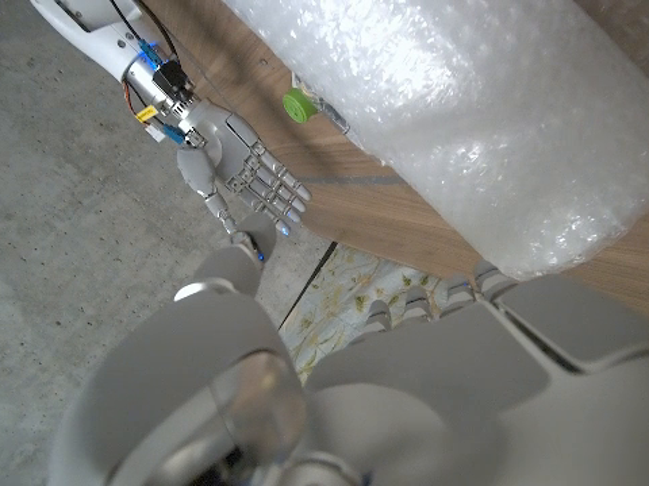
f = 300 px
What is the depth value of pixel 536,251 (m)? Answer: 0.167 m.
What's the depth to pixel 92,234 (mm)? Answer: 815 mm.
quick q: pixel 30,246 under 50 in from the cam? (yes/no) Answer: Yes.
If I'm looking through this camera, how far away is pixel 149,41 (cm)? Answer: 39.4 cm.
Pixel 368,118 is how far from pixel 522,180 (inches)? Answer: 3.7 in.
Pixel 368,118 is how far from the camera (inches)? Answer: 7.1 in.
